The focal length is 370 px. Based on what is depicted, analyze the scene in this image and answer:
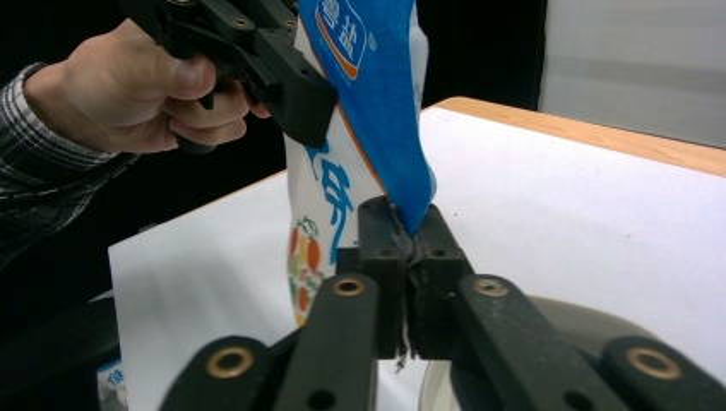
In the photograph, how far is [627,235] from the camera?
0.984ft

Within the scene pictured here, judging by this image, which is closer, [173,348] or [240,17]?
[240,17]

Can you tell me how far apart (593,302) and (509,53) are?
4.849ft

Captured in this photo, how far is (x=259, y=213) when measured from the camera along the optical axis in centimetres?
42.8

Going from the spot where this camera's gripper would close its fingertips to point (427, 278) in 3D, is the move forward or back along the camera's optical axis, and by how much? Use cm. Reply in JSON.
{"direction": "back", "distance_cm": 3.4}

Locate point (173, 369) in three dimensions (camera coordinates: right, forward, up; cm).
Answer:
(-13.8, 27.1, -12.0)

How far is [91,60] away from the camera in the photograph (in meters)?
0.185

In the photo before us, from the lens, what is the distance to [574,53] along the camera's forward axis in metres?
1.561

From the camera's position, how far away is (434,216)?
0.104 m

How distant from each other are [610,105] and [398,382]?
5.787ft

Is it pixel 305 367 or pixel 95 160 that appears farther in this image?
pixel 95 160

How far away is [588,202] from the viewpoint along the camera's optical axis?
0.342 metres

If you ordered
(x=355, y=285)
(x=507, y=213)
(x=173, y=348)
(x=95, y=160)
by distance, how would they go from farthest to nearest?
(x=507, y=213) > (x=173, y=348) > (x=95, y=160) > (x=355, y=285)

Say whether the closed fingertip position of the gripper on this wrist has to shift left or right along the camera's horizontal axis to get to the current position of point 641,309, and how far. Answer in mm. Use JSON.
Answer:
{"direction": "right", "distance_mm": 176}

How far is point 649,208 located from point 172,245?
467mm

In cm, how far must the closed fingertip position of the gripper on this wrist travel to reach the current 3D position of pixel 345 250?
2.3

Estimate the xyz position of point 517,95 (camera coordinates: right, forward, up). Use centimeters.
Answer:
(67.6, 161.2, 47.8)

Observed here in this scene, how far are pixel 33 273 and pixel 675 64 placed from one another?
202.2cm

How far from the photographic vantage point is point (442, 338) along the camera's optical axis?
81 millimetres

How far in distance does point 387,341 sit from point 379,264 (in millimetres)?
17

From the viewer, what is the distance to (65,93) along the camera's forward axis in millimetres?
199

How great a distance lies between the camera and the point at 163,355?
0.927 feet

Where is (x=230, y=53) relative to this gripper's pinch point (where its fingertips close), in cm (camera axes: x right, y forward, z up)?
(-6.4, 4.2, 6.9)

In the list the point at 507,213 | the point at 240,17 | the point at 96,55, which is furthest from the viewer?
the point at 507,213

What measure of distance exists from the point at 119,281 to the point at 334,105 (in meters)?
0.352

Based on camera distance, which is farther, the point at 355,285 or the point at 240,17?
the point at 240,17

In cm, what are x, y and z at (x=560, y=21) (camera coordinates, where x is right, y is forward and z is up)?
(82.0, 152.7, 76.0)
